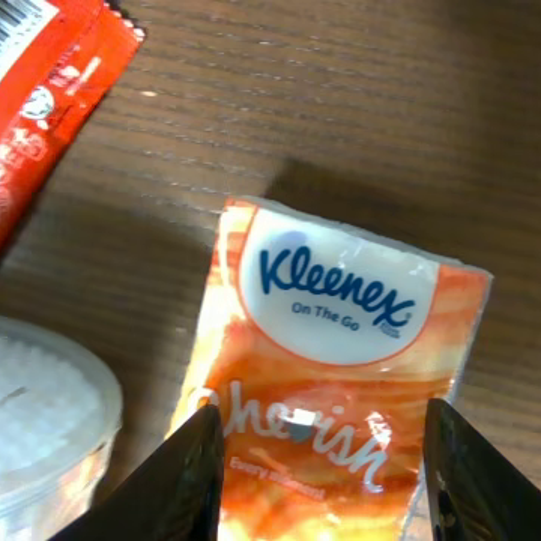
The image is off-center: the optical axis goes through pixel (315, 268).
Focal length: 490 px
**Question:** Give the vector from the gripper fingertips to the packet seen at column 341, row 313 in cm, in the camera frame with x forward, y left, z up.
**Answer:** (-0.5, -0.5, 2.7)

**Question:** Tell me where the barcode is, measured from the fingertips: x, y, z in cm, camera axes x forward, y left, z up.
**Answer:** (1.4, 6.7, 9.0)

